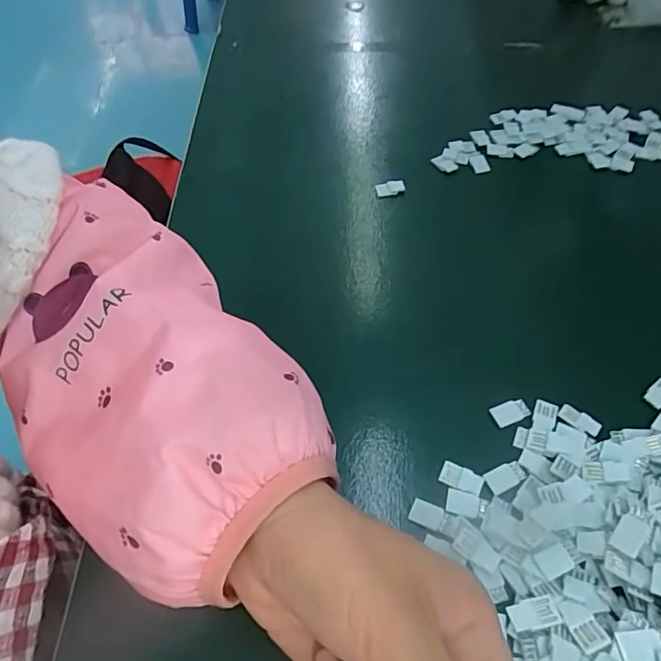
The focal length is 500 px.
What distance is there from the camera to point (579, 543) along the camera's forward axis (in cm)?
22.9

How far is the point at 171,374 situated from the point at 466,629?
138mm

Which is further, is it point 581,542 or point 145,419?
point 581,542

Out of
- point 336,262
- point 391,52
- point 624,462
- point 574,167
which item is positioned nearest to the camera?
point 624,462

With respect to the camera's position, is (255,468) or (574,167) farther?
(574,167)

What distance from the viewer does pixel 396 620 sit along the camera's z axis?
15.2 cm

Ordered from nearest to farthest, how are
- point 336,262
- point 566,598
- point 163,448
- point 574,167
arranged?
point 163,448
point 566,598
point 336,262
point 574,167

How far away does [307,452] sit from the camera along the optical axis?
19.7 centimetres

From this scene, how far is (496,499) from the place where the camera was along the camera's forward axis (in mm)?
246

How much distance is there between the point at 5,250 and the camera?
0.221 metres

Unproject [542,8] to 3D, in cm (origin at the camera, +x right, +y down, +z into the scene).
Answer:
(25.8, -39.2, 61.1)

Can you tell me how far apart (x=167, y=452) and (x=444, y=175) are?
0.315 meters

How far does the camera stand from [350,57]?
0.499 m

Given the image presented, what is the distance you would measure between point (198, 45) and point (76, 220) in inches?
88.24

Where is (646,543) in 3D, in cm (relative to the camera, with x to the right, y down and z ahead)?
(13.4, 9.0, 21.2)

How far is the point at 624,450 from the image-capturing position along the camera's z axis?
0.828 feet

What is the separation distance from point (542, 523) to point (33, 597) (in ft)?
0.720

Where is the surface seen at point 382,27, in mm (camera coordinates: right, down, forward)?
(58, -340, 561)

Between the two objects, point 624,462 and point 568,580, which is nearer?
point 568,580

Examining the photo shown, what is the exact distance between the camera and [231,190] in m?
0.376

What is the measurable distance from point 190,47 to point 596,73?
212.1 centimetres

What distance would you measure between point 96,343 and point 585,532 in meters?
0.234

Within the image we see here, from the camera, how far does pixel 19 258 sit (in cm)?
22.9
